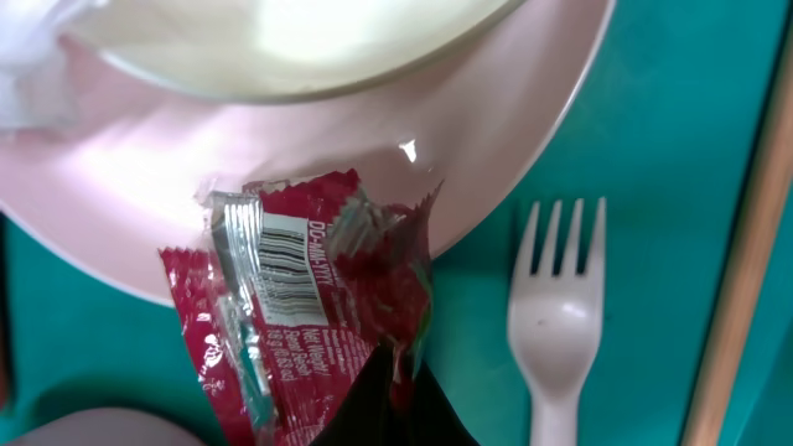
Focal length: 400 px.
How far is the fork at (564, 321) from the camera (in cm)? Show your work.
Real span ≈ 2.5 cm
Opposite edges: (508, 319), (601, 323)
Span in the image = √((601 − 508)² + (323 − 319)²) = 93 px
Depth = focal length × real span ÷ span in the image = 400 × 2.5 ÷ 93 = 10.8 cm
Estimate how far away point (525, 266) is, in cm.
10.9
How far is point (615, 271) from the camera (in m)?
0.111
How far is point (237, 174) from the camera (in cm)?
11.9
